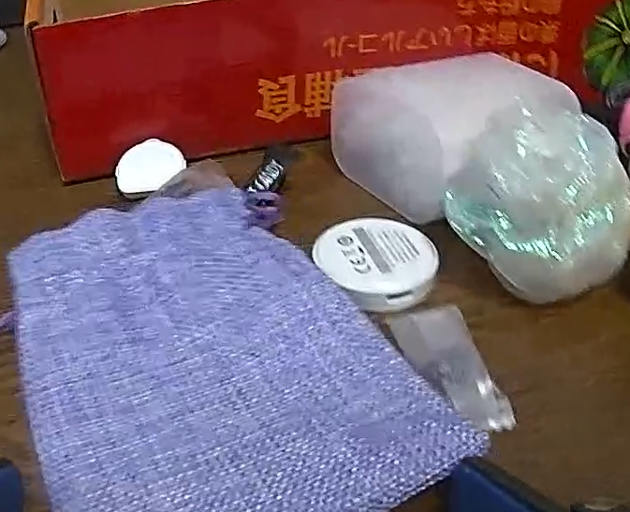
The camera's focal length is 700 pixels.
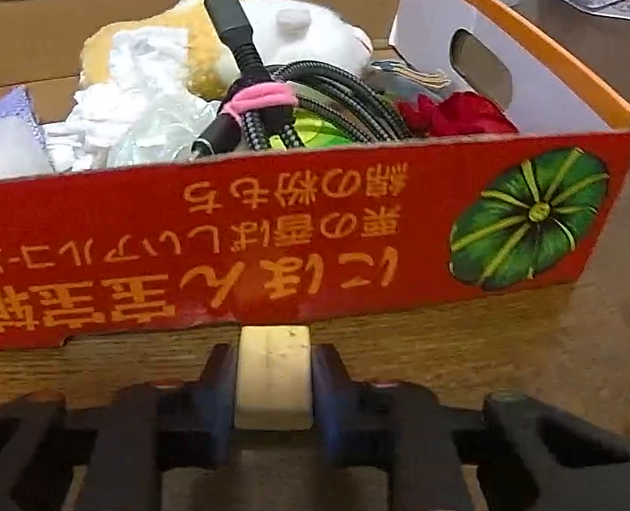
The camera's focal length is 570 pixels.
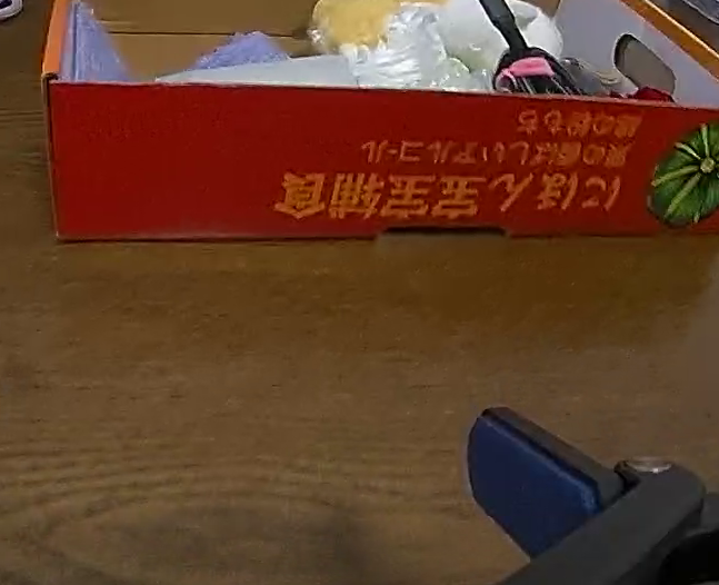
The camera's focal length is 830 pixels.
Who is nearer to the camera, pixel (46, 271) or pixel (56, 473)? pixel (56, 473)
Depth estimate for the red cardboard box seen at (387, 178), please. 32.6 cm
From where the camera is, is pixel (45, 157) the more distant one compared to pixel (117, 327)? yep
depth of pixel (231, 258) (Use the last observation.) 32.3 cm
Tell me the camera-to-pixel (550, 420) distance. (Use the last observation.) 28.1 cm
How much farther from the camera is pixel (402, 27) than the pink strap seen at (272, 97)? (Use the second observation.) 17.2 cm
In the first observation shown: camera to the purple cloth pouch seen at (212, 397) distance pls 17.5 cm
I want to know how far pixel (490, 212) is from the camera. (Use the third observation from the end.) 20.4 cm
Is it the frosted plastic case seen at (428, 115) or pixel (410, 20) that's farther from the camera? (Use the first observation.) pixel (410, 20)
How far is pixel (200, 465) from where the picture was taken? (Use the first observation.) 15.7 cm
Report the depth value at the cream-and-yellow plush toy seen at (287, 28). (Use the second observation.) 21.8 cm
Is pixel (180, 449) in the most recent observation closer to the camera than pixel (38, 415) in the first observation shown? nope
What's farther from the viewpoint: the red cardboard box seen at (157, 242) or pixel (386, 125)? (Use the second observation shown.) pixel (386, 125)
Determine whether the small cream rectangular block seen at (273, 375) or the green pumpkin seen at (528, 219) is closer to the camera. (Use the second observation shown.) the small cream rectangular block
